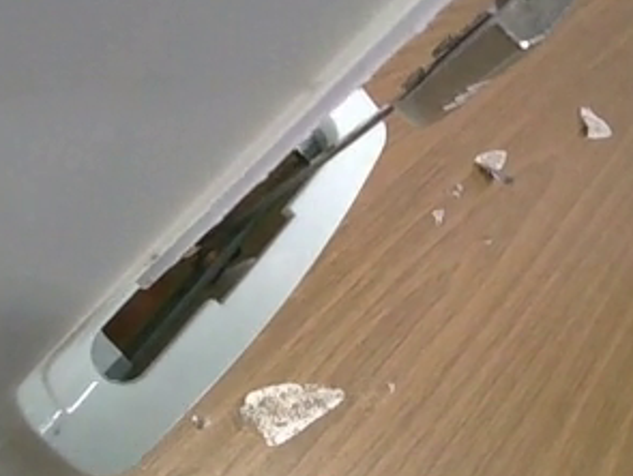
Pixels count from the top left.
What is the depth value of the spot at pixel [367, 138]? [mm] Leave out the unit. 141
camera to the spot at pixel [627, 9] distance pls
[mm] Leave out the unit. 349
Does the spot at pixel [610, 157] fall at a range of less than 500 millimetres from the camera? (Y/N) Y
